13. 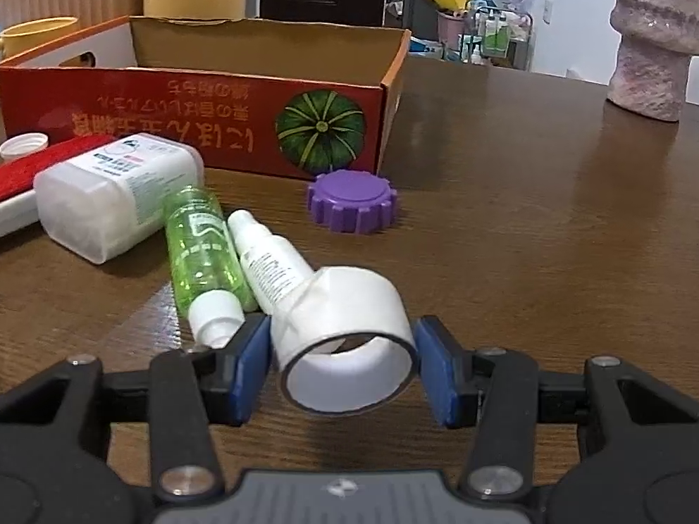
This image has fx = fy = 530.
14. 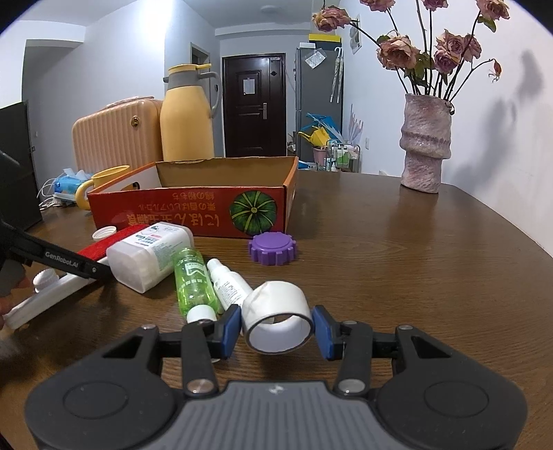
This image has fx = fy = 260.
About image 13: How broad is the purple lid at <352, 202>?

5.1cm wide.

